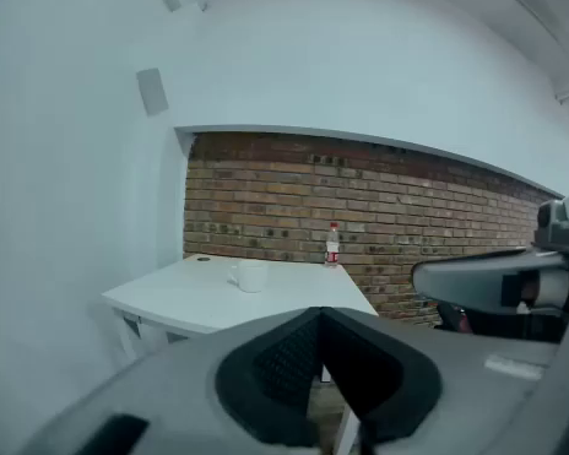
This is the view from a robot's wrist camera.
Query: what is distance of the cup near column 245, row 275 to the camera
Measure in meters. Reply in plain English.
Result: The estimated depth of the cup near column 245, row 275 from the camera is 0.591 m.
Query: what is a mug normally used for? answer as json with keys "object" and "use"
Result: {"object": "mug", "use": "holding drinks like coffee or tea"}
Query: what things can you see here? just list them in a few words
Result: table, mug, bottle, brick wall, gripper
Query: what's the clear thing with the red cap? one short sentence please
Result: it's a plastic bottle with a red label.
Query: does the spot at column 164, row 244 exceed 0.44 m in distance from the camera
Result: Yes.
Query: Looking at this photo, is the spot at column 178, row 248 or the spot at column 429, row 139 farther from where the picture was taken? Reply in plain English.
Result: Given the spot at column 178, row 248 and the spot at column 429, row 139, the farther one from the lens is the spot at column 178, row 248.
